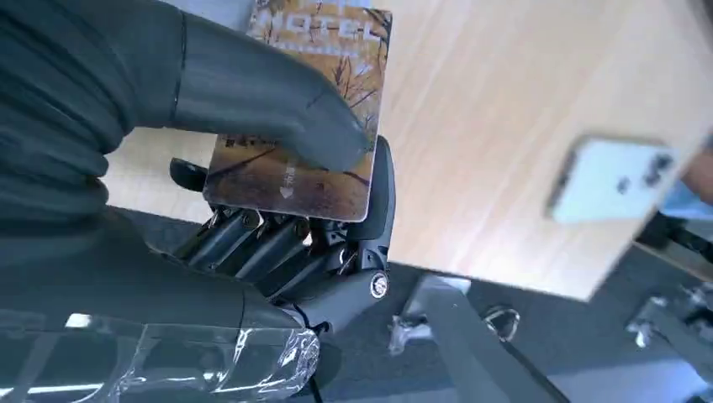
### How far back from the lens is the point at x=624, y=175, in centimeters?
34.1 cm

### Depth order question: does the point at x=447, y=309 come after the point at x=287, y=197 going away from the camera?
yep

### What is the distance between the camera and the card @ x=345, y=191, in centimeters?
11.8 cm

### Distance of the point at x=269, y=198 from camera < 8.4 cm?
nope

